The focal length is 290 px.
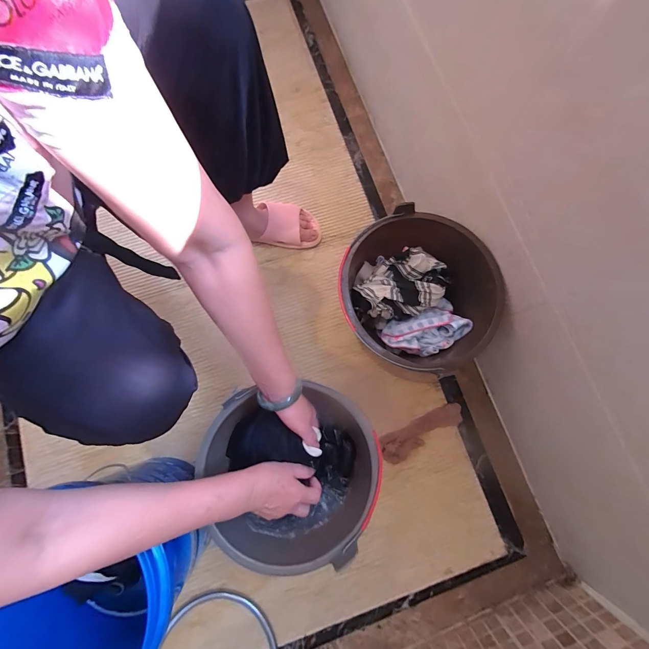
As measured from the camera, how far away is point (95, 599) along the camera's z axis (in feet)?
1.508

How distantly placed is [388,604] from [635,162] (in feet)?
2.415

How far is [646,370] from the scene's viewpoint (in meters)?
0.333

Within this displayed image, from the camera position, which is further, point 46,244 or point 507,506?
point 507,506

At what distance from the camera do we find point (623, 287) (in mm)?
310

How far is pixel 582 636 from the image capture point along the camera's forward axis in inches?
17.52

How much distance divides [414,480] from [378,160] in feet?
2.349

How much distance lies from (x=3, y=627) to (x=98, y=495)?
0.297 meters

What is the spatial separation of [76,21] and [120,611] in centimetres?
71.1

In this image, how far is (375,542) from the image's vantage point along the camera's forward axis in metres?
0.560

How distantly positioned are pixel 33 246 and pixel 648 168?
52.6cm

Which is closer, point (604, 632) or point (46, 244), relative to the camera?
point (46, 244)

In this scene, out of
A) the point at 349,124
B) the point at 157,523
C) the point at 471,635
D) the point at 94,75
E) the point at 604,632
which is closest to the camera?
the point at 94,75

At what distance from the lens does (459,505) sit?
567mm

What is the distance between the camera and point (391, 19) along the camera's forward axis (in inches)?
21.74

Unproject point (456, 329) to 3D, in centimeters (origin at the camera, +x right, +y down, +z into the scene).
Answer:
(22.5, 0.8, 50.0)

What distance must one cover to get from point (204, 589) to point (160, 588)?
0.810 ft

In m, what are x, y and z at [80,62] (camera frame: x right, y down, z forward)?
(-0.114, -0.123, 0.138)

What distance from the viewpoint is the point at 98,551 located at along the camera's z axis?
27.1cm

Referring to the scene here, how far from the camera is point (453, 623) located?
0.532m

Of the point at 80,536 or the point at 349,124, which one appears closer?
the point at 80,536

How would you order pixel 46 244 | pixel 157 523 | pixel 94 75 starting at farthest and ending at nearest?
pixel 157 523
pixel 46 244
pixel 94 75

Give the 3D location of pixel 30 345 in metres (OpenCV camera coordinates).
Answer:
(-0.302, 0.021, 0.301)
